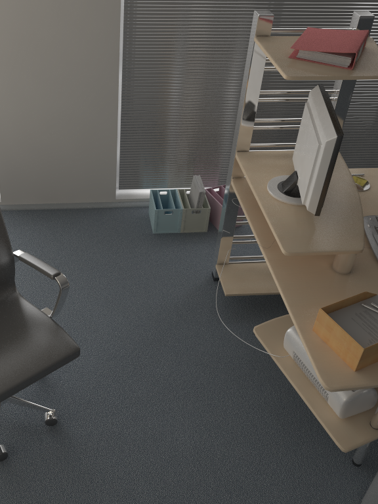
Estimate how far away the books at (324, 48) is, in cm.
246.4
